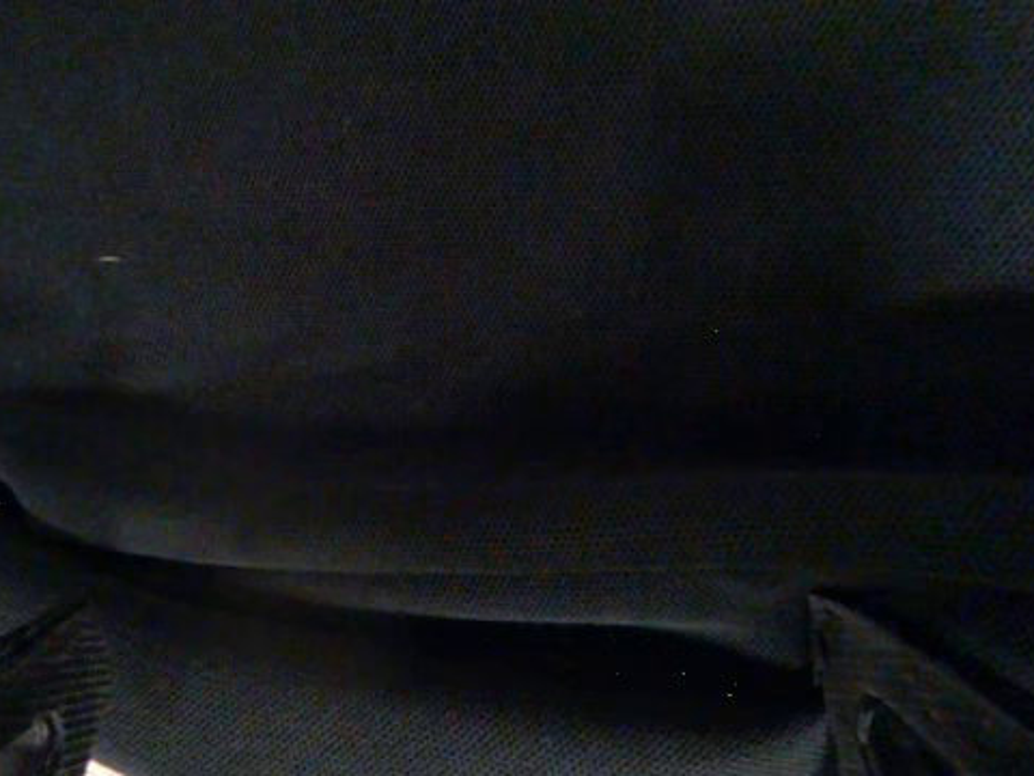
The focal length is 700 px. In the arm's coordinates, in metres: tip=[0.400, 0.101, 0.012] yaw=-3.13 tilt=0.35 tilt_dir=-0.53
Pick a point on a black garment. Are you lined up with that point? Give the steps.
Black garment: at (451, 337)
Where the gripper would land: (463, 591)
Gap right in the picture ≈ -0.004 m
Gap up in the picture ≈ 0.039 m
Picture right, in the arm's axes = (cos(yaw), sin(yaw)) = (cos(-3.13), sin(-3.13)) = (-1.000, -0.012)
Picture up, in the arm's axes = (-sin(yaw), cos(yaw)) = (0.012, -1.000)
Move = gap right · picture right + gap up · picture up = -0.004 · (-1.000, -0.012) + 0.039 · (0.012, -1.000) = (0.004, -0.039) m
Target = tip + move = (0.400, 0.101) + (0.004, -0.039) = (0.404, 0.062) m
Length of the move = √(0.004² + (-0.039)²) = 0.039 m
Lined up (within 0.02 m)? 0.039 ≥ 0.02, so no
